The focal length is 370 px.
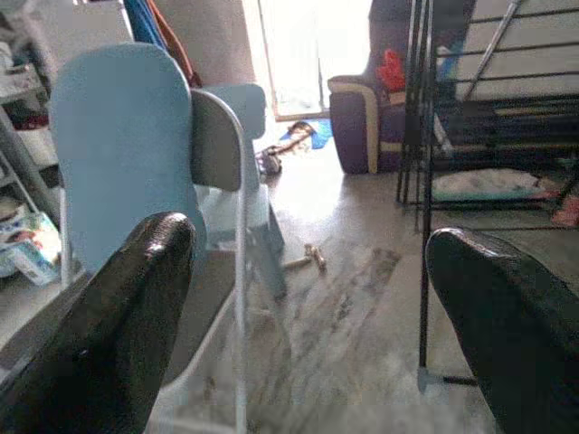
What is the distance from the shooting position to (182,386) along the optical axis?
0.532 metres

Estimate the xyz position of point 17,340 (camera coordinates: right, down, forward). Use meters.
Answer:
(-0.466, 0.213, 0.620)

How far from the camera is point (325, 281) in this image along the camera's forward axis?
3.834ft

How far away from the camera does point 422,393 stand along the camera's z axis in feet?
2.706

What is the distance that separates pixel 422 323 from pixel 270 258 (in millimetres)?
464

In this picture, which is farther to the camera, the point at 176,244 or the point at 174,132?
the point at 174,132

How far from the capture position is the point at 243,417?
0.661m

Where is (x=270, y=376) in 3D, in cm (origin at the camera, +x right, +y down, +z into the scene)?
(-5.4, 40.6, 92.0)

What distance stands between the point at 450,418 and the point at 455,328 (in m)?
0.849

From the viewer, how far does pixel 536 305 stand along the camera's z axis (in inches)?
2.52

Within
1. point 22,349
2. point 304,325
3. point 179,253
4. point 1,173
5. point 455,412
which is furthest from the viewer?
point 1,173

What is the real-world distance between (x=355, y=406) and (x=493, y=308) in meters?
0.868

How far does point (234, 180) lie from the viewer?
0.640 m

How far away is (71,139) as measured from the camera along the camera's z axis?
25.62 inches

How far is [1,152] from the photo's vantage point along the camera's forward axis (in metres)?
1.442

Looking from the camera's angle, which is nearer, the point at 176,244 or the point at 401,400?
the point at 176,244

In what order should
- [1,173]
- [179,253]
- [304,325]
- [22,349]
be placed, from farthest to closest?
[1,173], [304,325], [22,349], [179,253]

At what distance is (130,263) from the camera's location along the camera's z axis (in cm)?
7.1

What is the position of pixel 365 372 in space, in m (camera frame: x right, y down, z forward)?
(0.180, 0.385, 0.891)

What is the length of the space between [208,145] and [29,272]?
44.78 inches

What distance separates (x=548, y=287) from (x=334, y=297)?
3.513ft

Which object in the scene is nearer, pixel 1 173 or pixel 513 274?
pixel 513 274

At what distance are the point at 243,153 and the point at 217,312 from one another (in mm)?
278
